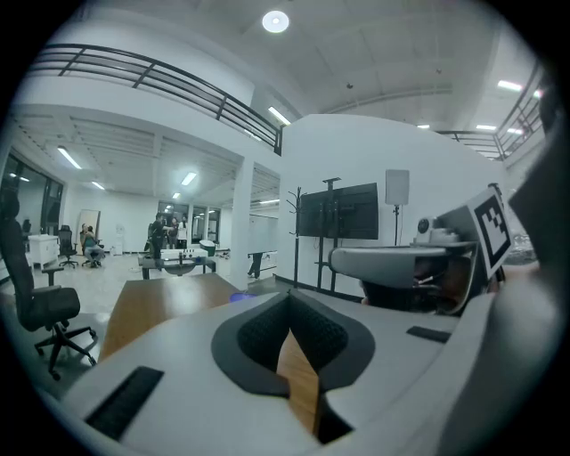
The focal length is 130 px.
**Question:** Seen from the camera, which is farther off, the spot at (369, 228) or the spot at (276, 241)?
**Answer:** The spot at (276, 241)

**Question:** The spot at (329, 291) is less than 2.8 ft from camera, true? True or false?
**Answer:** False

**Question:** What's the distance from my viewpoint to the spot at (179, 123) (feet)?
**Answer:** About 4.2 ft

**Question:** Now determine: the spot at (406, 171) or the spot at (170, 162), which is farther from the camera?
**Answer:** The spot at (170, 162)

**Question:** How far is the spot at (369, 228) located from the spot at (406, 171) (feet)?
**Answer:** About 2.7 ft

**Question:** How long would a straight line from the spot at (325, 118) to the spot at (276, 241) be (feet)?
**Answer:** About 10.5 ft

